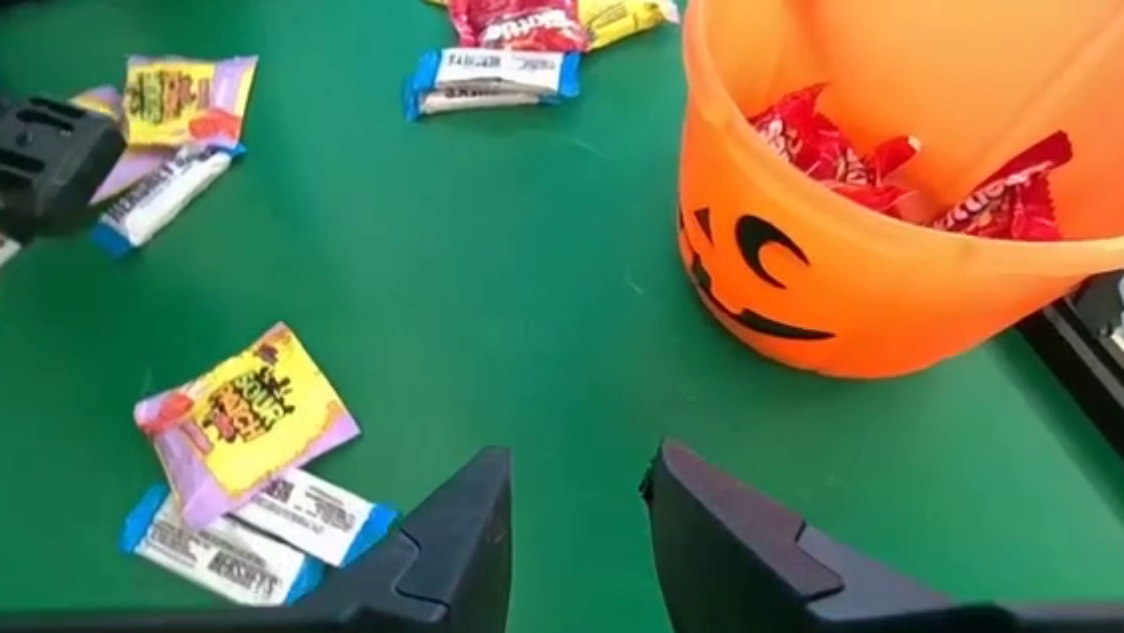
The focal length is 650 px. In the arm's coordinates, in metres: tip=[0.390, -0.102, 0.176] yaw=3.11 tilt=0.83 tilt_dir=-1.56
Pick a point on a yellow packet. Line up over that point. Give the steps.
Yellow packet: pixel (244, 416)
Spot straight below the gripper: (572, 600)
Error right in the image ≈ -0.151 m
Error up in the image ≈ 0.080 m
Image right, in the arm's axes = (cos(yaw), sin(yaw)) = (cos(3.11), sin(3.11)) = (-1.000, 0.032)
Image up, in the arm's axes = (-sin(yaw), cos(yaw)) = (-0.032, -1.000)
Move = error right * image right + error up * image up = -0.151 * (-1.000, 0.032) + 0.080 * (-0.032, -1.000) = (0.148, -0.085) m
New position = tip + move = (0.390, -0.102) + (0.148, -0.085) = (0.538, -0.187) m
Distance to move = sqrt(0.148^2 + (-0.085)^2) = 0.171 m
Lined up before moving (within 0.02 m)? 0.171 >= 0.02, so no
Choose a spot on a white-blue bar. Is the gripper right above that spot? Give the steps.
White-blue bar: pixel (258, 536)
Spot straight below the gripper: (572, 600)
Error right in the image ≈ -0.134 m
Error up in the image ≈ 0.025 m
Image right, in the arm's axes = (cos(yaw), sin(yaw)) = (cos(3.11), sin(3.11)) = (-1.000, 0.032)
Image up, in the arm's axes = (-sin(yaw), cos(yaw)) = (-0.032, -1.000)
Move = error right * image right + error up * image up = -0.134 * (-1.000, 0.032) + 0.025 * (-0.032, -1.000) = (0.133, -0.029) m
New position = tip + move = (0.390, -0.102) + (0.133, -0.029) = (0.523, -0.131) m
Distance to move = sqrt(0.133^2 + (-0.029)^2) = 0.136 m
Lined up (within 0.02 m)? 0.136 >= 0.02, so no
